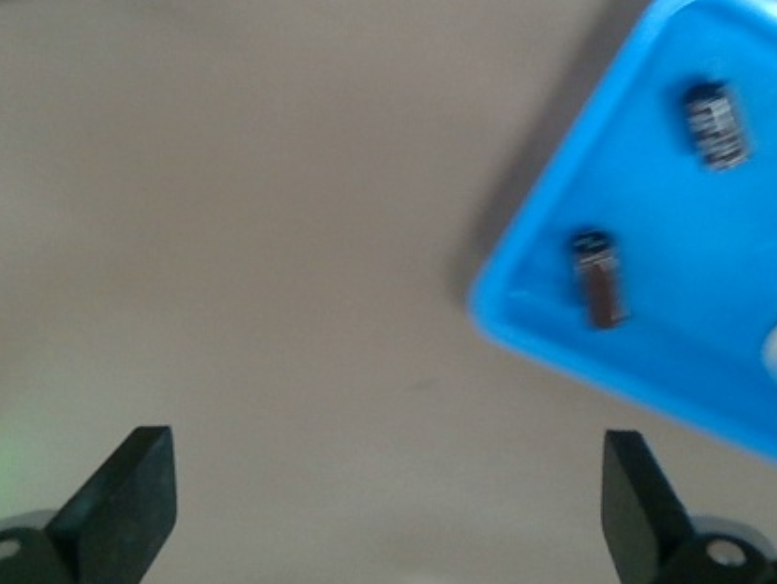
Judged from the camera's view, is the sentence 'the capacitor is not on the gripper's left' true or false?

True.

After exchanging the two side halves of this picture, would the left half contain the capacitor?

Yes.

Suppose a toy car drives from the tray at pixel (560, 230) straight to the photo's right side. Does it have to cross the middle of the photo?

No.

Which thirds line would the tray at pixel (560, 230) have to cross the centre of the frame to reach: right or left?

Left.

